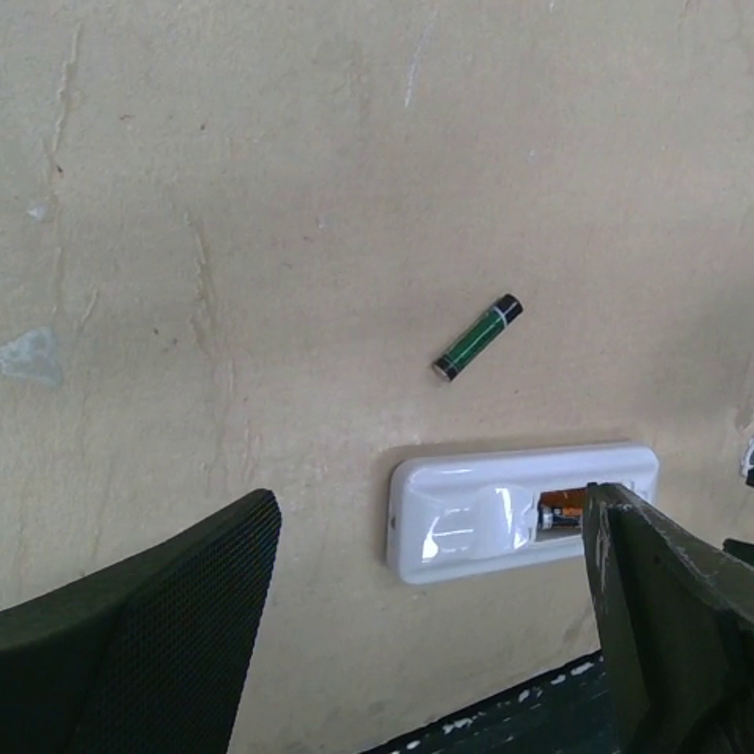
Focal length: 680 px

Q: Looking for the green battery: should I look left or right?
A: right
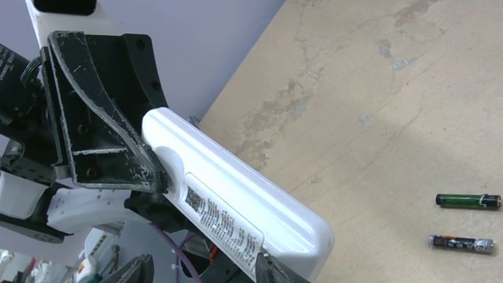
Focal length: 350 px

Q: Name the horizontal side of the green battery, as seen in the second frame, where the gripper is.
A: left
